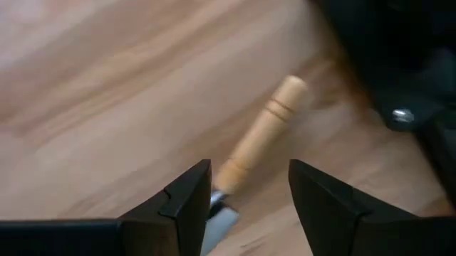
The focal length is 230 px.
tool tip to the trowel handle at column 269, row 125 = 5.7 cm
